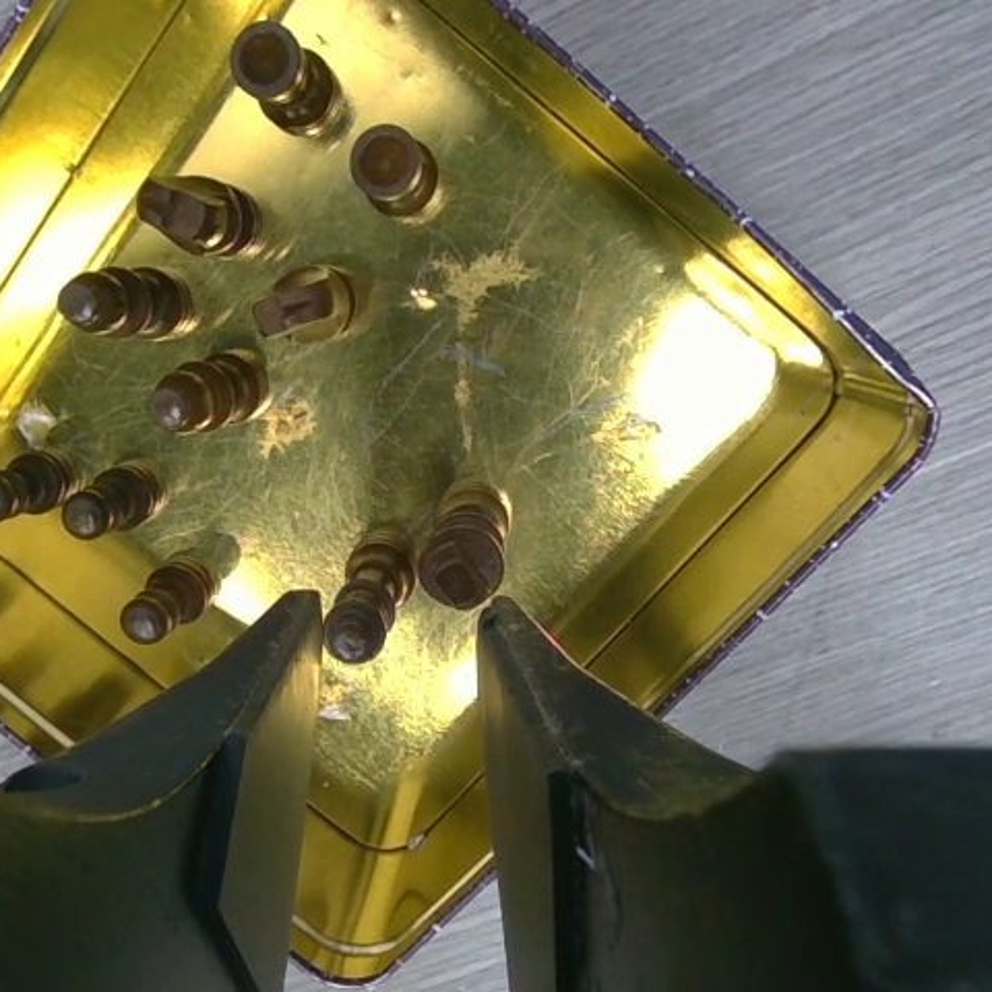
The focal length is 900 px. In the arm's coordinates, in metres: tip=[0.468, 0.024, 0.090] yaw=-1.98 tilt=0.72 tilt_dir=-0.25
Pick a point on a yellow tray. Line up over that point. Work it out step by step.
Yellow tray: pixel (600, 356)
Going straight down, the gripper lands at: (412, 578)
Gap right in the picture ≈ 0.037 m
Gap up in the picture ≈ 0.042 m
Picture right, in the arm's axes = (cos(yaw), sin(yaw)) = (cos(-1.98), sin(-1.98)) = (-0.398, -0.917)
Picture up, in the arm's axes = (-sin(yaw), cos(yaw)) = (0.917, -0.398)
Move = gap right × picture right + gap up × picture up = 0.037 × (-0.398, -0.917) + 0.042 × (0.917, -0.398) = (0.024, -0.051) m
Target = tip + move = (0.468, 0.024) + (0.024, -0.051) = (0.492, -0.027) m
Length of the move = √(0.024² + (-0.051)²) = 0.056 m
Already lined up (within 0.02 m)? 0.056 ≥ 0.02, so no
